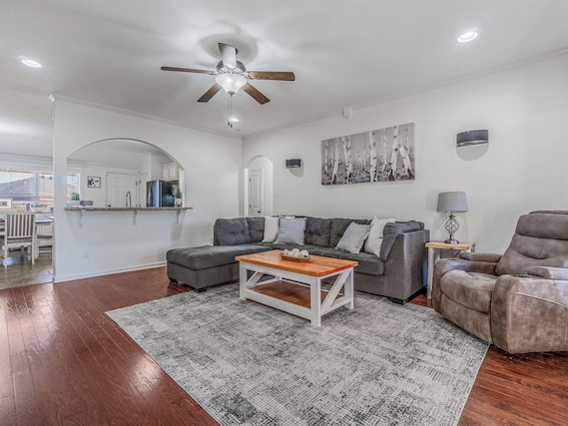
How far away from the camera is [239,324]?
2638 mm

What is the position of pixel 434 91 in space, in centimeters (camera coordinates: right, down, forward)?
(203, -164, 382)

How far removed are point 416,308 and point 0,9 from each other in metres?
4.66

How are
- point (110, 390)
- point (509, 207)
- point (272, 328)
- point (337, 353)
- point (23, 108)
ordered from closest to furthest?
point (110, 390)
point (337, 353)
point (272, 328)
point (509, 207)
point (23, 108)

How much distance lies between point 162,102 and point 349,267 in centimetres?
367

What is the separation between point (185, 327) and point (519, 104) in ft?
14.1

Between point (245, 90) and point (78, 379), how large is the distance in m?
2.89

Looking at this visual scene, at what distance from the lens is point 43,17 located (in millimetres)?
2381

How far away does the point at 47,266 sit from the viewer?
5.22 m

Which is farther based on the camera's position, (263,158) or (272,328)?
(263,158)

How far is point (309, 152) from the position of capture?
528 cm

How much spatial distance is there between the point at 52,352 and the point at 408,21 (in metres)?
3.96

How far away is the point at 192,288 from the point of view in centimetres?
378

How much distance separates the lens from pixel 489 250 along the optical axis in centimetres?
340

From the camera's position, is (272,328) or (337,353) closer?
(337,353)

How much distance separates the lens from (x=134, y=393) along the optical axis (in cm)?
169

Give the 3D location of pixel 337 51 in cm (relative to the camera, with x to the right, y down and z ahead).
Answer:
(56, -168, 294)

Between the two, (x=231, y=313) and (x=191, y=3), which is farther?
(x=231, y=313)

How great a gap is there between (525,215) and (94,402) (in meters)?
3.84

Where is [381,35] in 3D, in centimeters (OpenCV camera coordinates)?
(92, -167, 267)

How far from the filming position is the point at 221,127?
572cm

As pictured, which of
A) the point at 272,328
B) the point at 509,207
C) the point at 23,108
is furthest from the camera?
the point at 23,108

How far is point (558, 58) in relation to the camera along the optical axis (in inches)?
119
